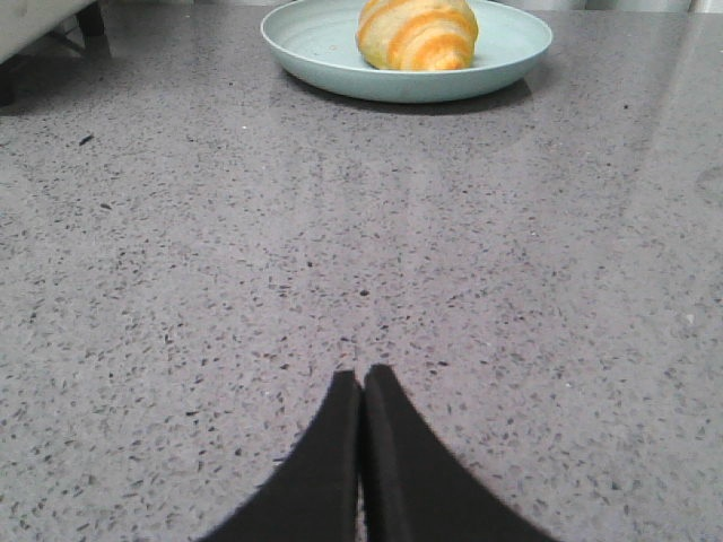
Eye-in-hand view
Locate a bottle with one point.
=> No bottle in this image
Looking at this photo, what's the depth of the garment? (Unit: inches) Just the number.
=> Not visible
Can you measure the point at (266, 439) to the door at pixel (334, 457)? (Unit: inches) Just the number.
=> Not in view
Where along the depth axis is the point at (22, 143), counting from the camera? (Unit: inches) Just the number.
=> 12
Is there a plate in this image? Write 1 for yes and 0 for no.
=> 1
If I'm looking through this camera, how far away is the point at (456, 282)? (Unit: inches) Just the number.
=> 8
